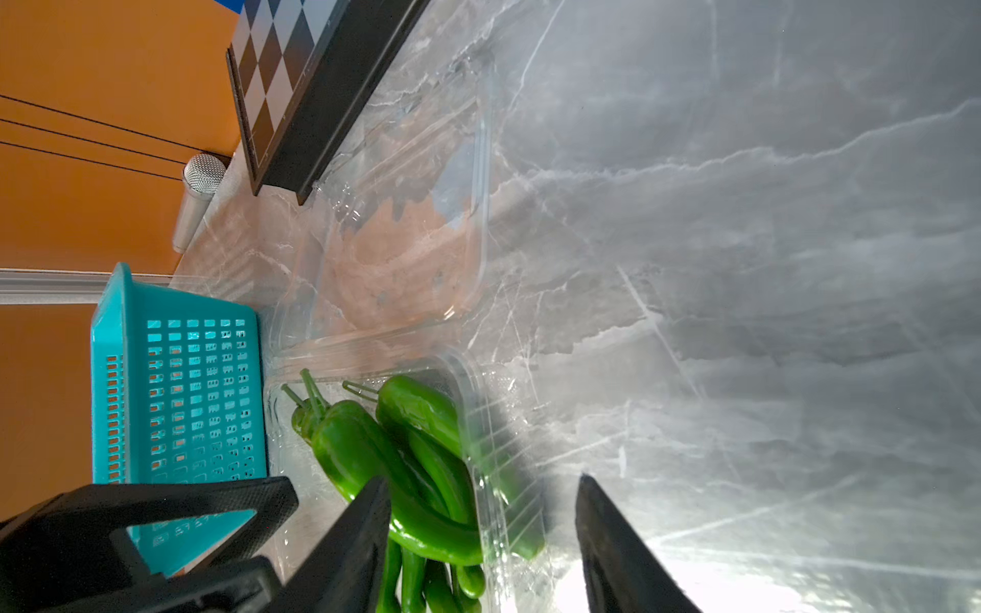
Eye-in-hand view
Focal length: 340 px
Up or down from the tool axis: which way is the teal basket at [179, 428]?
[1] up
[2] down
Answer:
[2] down
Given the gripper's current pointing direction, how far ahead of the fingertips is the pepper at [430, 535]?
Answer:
2.8cm
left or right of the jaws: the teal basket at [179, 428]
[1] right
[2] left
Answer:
[2] left
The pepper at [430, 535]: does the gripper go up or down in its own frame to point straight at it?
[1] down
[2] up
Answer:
[1] down
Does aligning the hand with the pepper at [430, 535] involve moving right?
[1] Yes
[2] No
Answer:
[2] No
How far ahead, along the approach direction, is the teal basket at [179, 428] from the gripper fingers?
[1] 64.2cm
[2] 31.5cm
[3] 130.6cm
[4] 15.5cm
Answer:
[4] 15.5cm
